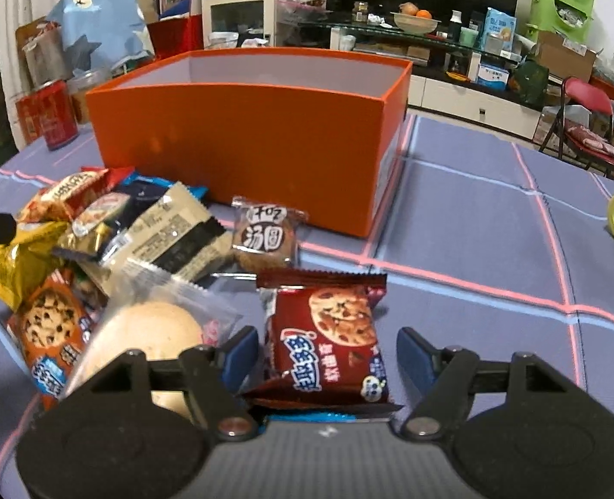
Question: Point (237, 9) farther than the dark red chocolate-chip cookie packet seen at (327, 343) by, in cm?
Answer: 126.9 cm

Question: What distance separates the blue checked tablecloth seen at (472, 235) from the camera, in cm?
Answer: 23.3 cm

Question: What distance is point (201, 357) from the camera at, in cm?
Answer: 8.9 cm

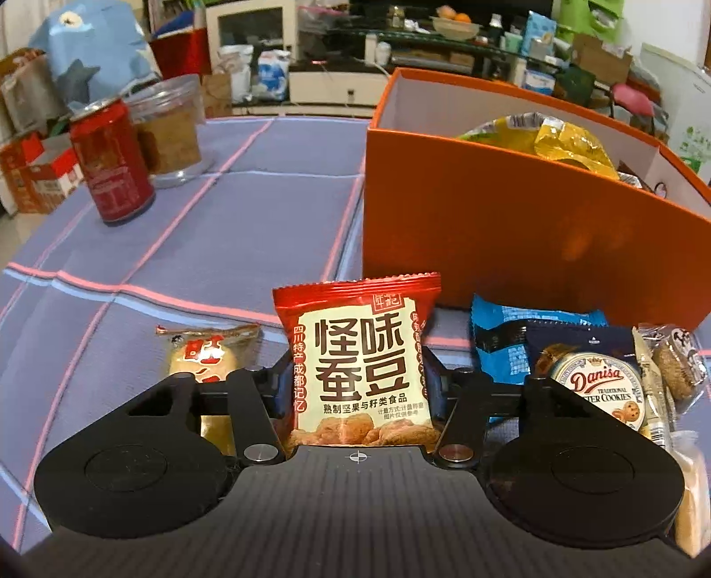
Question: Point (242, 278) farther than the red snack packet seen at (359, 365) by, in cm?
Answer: 8.1 cm

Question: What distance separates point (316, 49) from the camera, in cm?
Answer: 131.7 cm

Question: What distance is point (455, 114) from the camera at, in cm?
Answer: 25.9 cm

